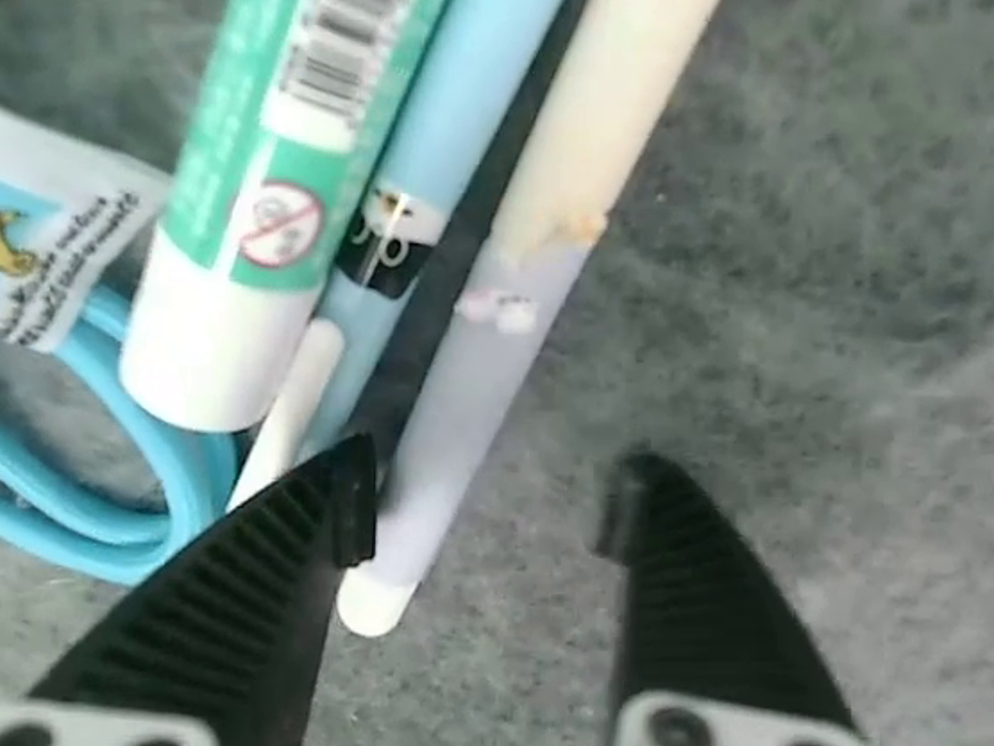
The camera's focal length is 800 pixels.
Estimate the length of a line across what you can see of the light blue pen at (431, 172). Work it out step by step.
True span ≈ 1.1 cm
Opposite edges: (386, 151), (465, 188)
Apparent span = √((465 − 386)² + (188 − 151)²) = 87 px
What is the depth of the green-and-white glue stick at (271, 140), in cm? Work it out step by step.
True span ≈ 2.0 cm
Opposite edges: (197, 109), (365, 181)
Apparent span = √((365 − 197)² + (181 − 109)²) = 183 px
Distance from the camera = focal length × true span / apparent span = 800 × 2.0 / 183 = 8.7 cm
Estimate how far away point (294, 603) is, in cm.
9.5
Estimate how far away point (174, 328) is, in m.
0.10
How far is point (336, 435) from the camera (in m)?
0.12
